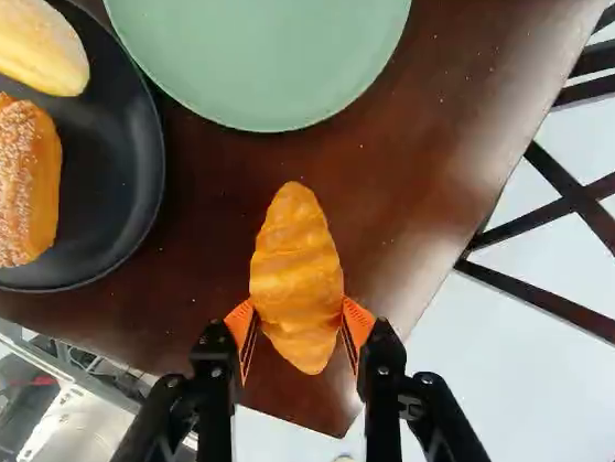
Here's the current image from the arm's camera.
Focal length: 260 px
[request] Would the croissant go between two walls 3.4 cm apart?
A) No
B) Yes
[reply] A) No
[request] Please, the length of the croissant?
A) 25.9 cm
B) 12.4 cm
C) 5.9 cm
[reply] B) 12.4 cm
